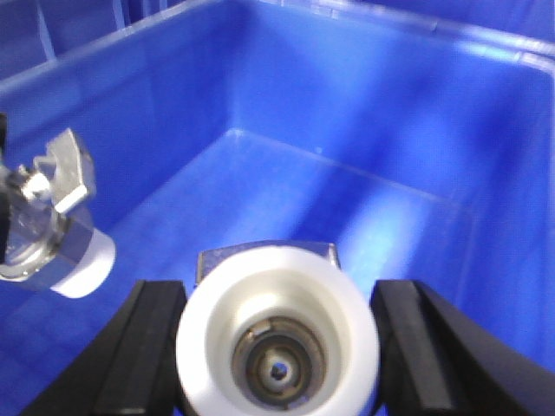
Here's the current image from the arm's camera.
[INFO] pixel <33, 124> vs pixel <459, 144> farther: Pixel <459, 144>.
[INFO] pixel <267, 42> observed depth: 42 cm.
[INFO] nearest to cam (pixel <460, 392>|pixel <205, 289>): Pixel <460, 392>.
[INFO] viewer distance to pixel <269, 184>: 44 cm.
